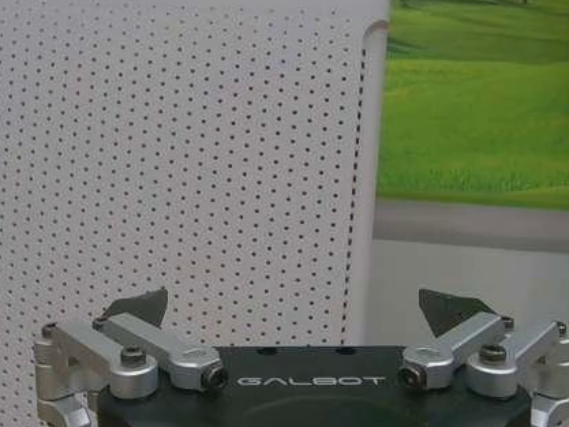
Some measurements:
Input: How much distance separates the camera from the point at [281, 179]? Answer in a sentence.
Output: The z-distance from the camera to the point at [281, 179] is 59.0 cm.
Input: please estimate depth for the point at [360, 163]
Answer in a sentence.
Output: The estimated depth of the point at [360, 163] from the camera is 58.9 cm.
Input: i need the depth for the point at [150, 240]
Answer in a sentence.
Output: The point at [150, 240] lies at roughly 60.8 cm from the camera.
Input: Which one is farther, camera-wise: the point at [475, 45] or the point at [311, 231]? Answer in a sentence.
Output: In this photo, of the point at [475, 45] and the point at [311, 231], the more distant one is the point at [475, 45].
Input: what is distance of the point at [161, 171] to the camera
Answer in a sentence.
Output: Looking through the camera, the point at [161, 171] is about 60.1 cm away.
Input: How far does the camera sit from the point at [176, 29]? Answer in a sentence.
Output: From the lens, the point at [176, 29] is about 58.6 cm away.
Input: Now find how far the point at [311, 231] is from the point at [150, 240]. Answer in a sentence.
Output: Taking depth into account, the point at [150, 240] and the point at [311, 231] are 18.2 cm apart.
